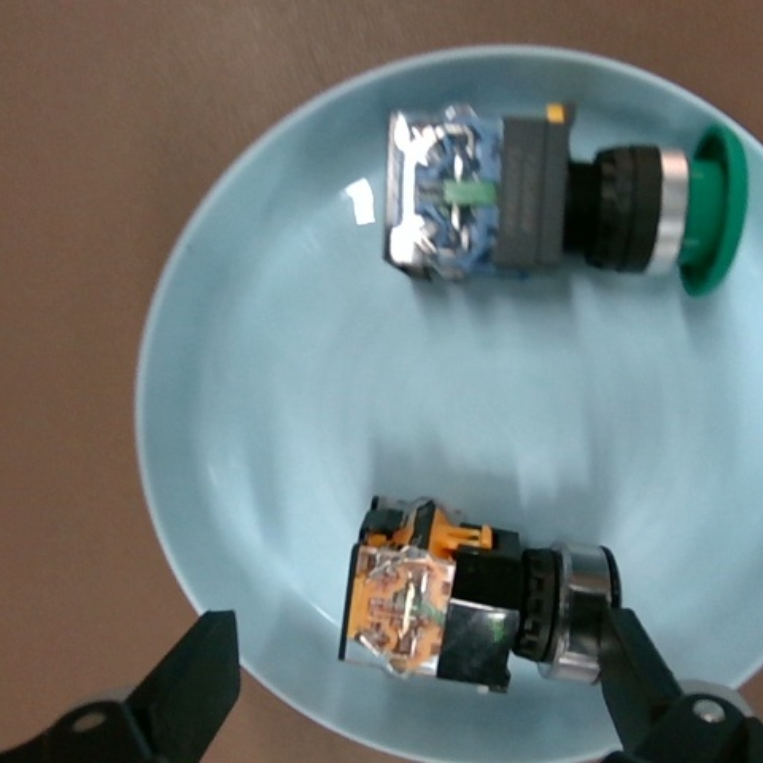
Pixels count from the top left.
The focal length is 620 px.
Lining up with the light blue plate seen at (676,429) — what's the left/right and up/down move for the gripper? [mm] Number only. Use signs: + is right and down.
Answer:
[+69, -50]
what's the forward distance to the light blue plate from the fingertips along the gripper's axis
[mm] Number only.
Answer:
8
